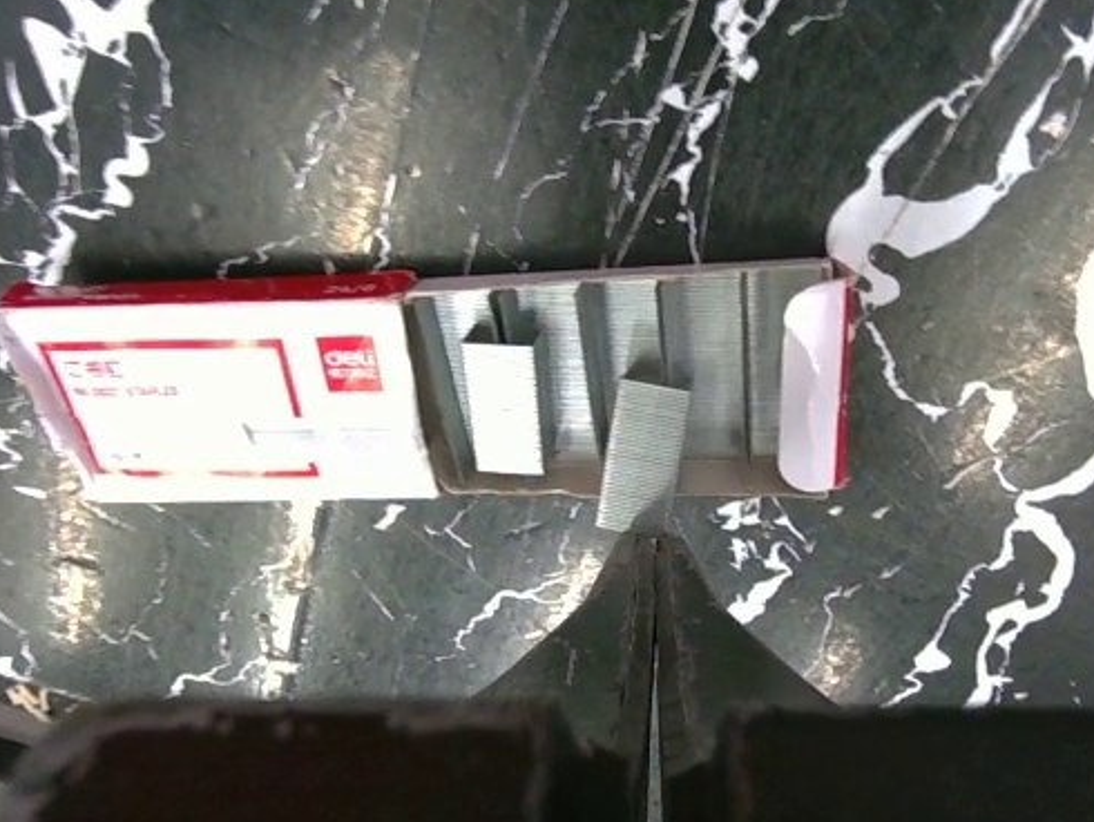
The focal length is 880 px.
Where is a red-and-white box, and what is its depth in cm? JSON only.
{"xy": [219, 389], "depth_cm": 14.6}
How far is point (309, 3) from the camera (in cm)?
12.7
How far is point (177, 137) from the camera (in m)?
0.139
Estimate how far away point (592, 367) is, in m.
0.148
